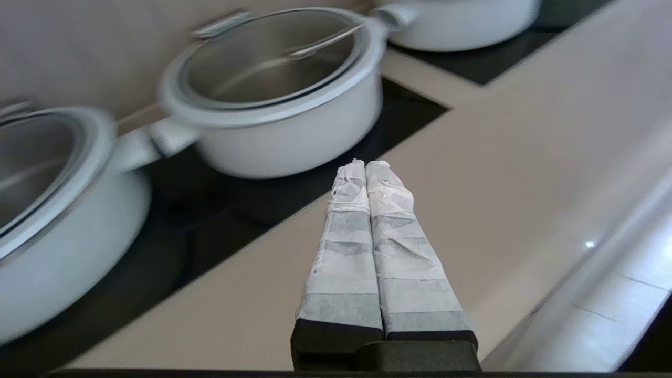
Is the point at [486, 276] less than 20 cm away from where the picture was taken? No.
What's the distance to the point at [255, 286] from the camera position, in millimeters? 394 mm.
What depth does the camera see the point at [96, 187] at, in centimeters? 40.4 cm.
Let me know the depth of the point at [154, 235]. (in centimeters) 46.6 cm.
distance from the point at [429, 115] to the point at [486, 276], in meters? 0.285 m.
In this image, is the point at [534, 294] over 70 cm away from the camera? No.
